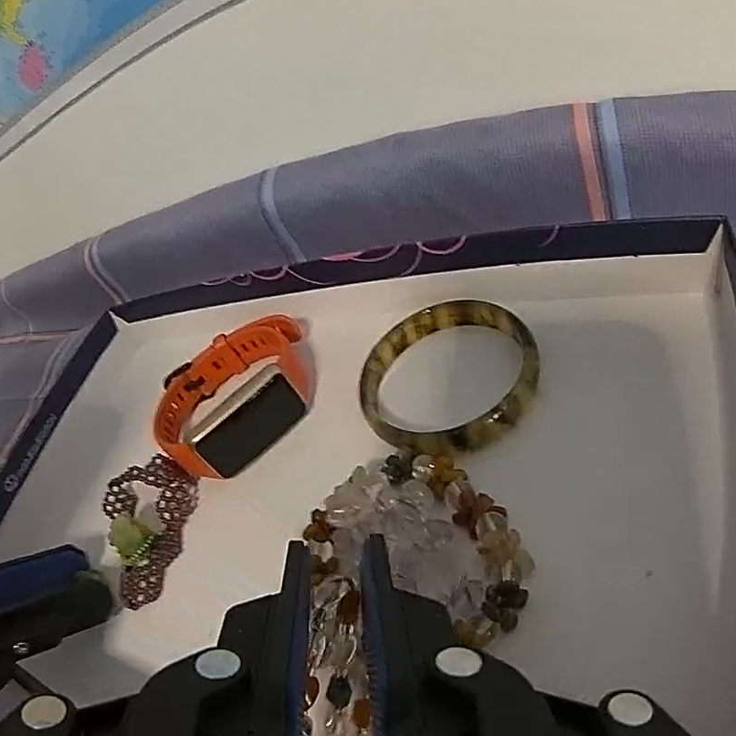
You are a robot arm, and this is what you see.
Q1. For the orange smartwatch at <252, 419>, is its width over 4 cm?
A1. yep

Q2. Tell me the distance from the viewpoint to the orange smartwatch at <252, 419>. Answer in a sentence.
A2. The orange smartwatch at <252, 419> has a depth from the camera of 19.6 cm.

